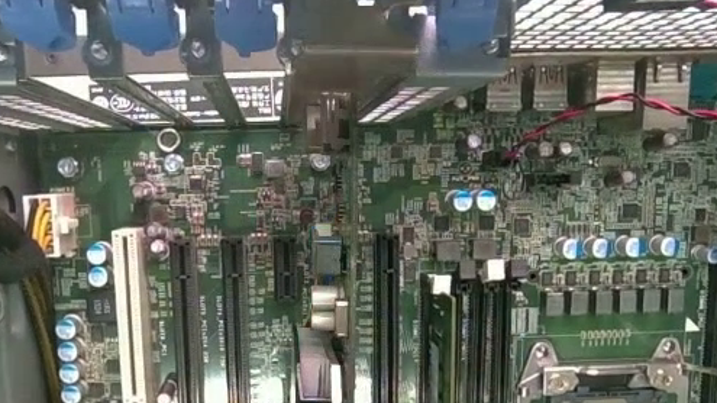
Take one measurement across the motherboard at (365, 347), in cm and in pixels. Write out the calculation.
Real size ≈ 27.5 cm
Edges: (59, 373), (716, 318)
Size in pixels = √((716 − 59)² + (373 − 318)²) = 659 px
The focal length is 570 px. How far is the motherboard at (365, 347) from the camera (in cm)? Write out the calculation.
Depth = focal length × real size / size in pixels = 570 × 27.5 / 659 = 23.8 cm
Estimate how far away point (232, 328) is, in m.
0.234
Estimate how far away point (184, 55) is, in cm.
11.8
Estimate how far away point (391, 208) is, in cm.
23.2
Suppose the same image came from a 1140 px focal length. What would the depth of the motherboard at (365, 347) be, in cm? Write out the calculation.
Depth = focal length × real size / size in pixels = 1140 × 27.5 / 659 = 47.6 cm
